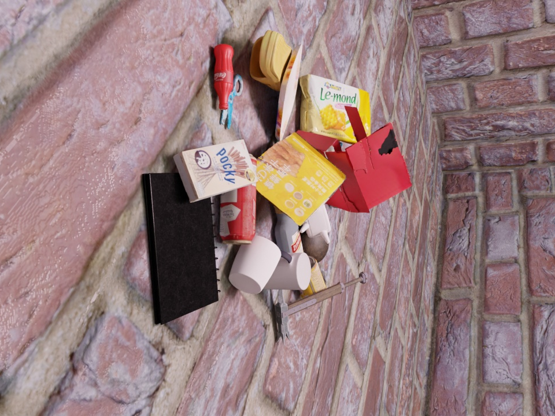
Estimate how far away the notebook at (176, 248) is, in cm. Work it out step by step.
Endpoints: (175, 172), (187, 314)
Real size: about 23.5 cm
Apparent size = sqrt((187 - 175)^2 + (314 - 172)^2) = 143 px
Focal length: about 530 px
Depth = focal length * real size / apparent size = 530 * 23.5 / 143 = 87.1 cm
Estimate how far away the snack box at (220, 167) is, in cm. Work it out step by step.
Endpoints: (180, 178), (251, 156)
Real size: about 12.6 cm
Apparent size = sqrt((251 - 180)^2 + (178 - 156)^2) = 74 px
Depth = focal length * real size / apparent size = 530 * 12.6 / 74 = 90.2 cm
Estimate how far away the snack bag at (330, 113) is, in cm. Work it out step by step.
Endpoints: (300, 111), (370, 111)
Real size: about 19.0 cm
Apparent size = 370 - 300 = 70 px
Depth = focal length * real size / apparent size = 530 * 19.0 / 70 = 143.9 cm
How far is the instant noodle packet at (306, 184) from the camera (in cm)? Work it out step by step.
Endpoints: (264, 152), (325, 204)
Real size: about 17.0 cm
Apparent size = sqrt((325 - 264)^2 + (204 - 152)^2) = 80 px
Depth = focal length * real size / apparent size = 530 * 17.0 / 80 = 112.6 cm
